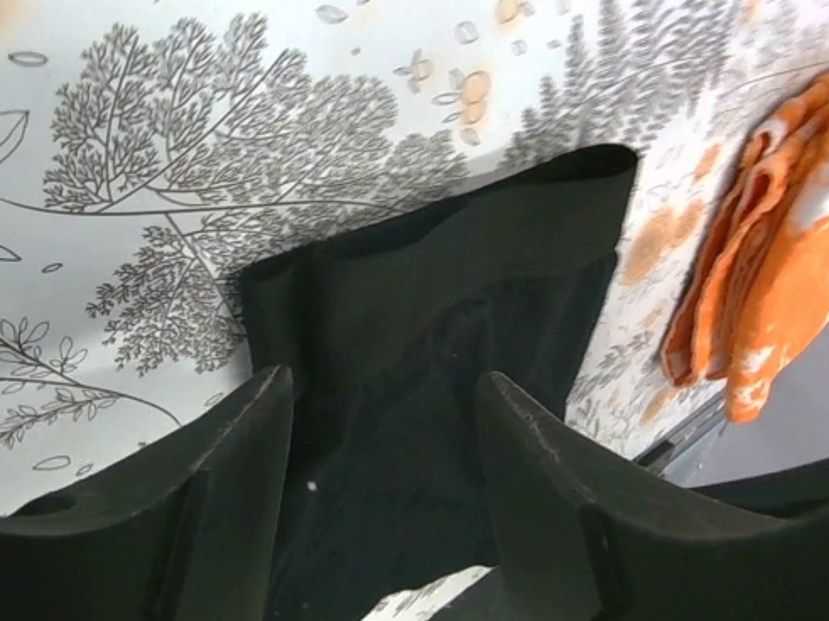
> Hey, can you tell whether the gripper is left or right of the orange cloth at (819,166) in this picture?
left
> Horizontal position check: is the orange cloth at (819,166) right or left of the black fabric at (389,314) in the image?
right
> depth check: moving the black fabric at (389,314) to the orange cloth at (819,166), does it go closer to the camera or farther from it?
farther
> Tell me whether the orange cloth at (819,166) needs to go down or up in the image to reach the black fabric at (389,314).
down
